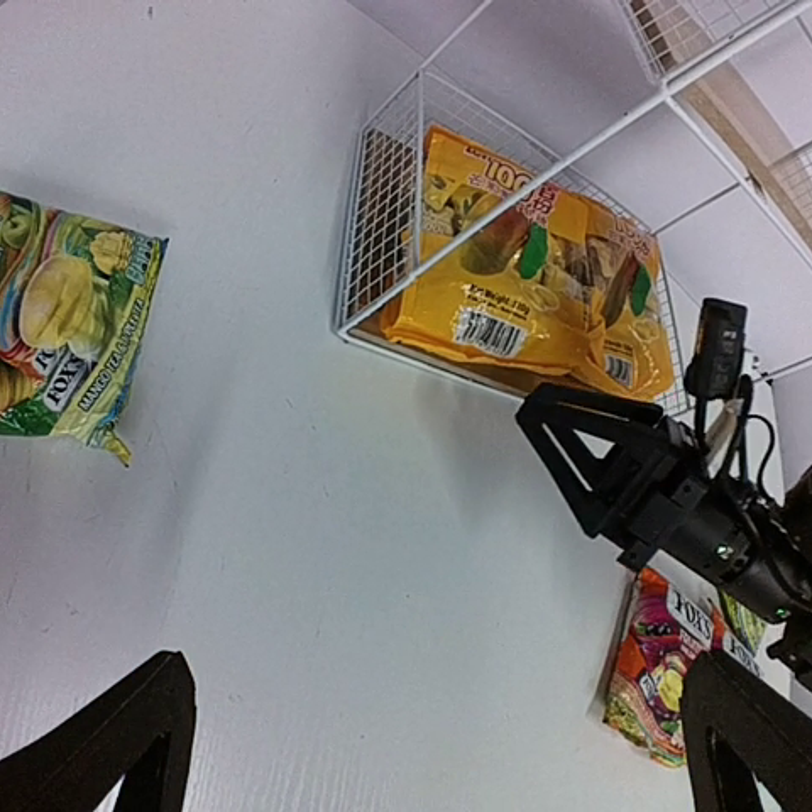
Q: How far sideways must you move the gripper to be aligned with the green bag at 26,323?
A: 182 mm to the left.
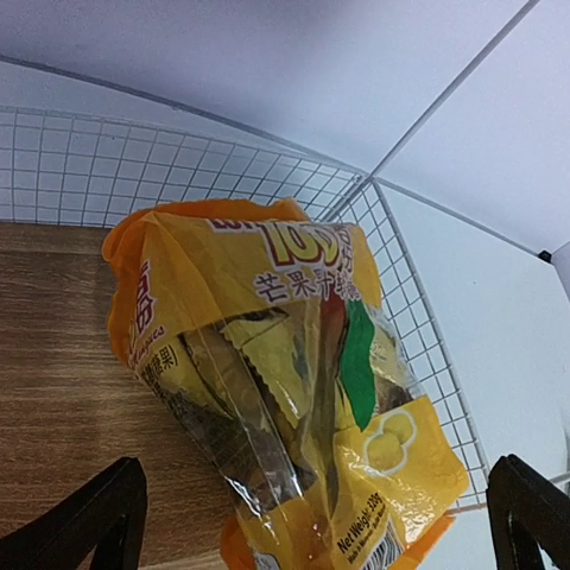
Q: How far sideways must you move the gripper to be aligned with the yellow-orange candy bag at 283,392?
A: 10 mm to the left.
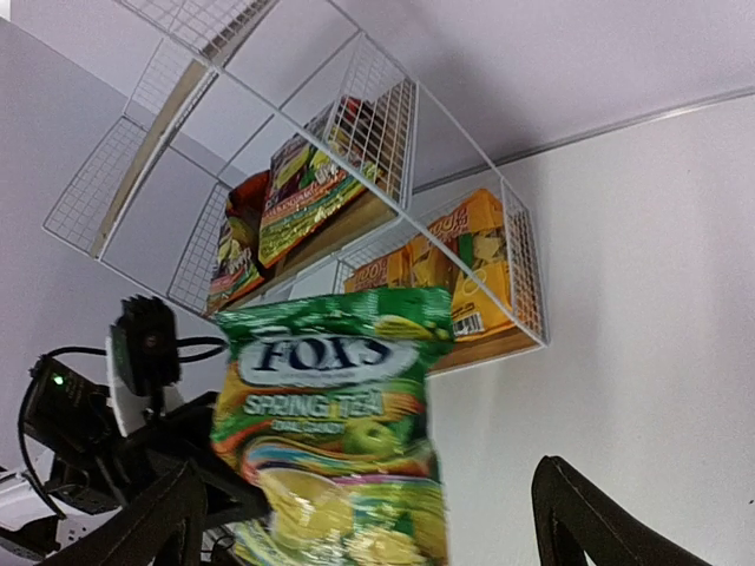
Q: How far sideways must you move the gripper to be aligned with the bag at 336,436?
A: 12 mm to the left.
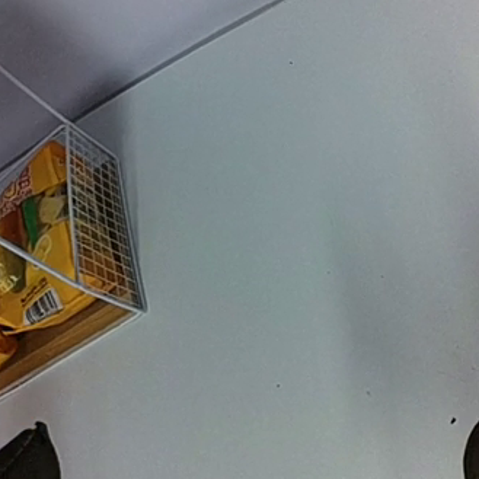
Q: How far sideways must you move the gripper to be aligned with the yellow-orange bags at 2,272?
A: 245 mm to the left.
